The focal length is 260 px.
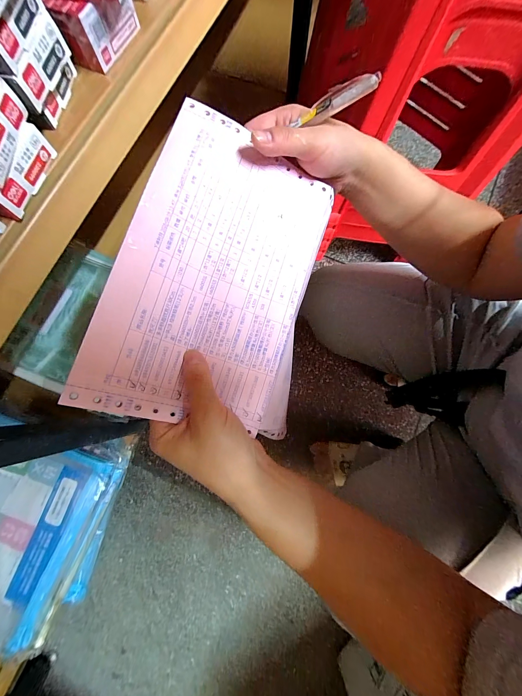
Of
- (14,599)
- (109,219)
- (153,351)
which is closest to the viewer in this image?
(153,351)

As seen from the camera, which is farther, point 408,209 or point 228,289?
point 408,209

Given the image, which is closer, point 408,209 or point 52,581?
point 408,209

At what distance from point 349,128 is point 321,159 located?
0.041m

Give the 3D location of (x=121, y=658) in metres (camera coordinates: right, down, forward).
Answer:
(-0.298, 0.664, 0.561)

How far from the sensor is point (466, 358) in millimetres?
353

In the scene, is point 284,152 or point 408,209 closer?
point 284,152

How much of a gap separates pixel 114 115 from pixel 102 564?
2.652 feet

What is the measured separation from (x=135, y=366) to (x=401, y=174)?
0.968 feet

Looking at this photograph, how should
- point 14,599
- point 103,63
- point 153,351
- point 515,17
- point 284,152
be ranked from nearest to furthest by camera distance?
1. point 153,351
2. point 284,152
3. point 103,63
4. point 515,17
5. point 14,599

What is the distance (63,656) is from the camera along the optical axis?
559mm

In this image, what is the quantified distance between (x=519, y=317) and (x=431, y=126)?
2.202 ft

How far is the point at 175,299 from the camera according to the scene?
0.197 meters

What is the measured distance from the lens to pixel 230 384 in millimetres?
210

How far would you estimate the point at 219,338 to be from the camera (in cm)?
20.9

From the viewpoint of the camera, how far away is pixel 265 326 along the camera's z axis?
0.719 feet

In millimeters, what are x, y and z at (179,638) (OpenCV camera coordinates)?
(-173, 615, 556)

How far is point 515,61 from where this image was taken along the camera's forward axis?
1.119 ft

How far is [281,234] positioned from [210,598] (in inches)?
29.15

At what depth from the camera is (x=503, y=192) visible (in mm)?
814

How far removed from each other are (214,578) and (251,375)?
61.7 centimetres

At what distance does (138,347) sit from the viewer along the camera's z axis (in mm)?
180

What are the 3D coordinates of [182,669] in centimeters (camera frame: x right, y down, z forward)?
(-16.1, 66.3, 54.1)
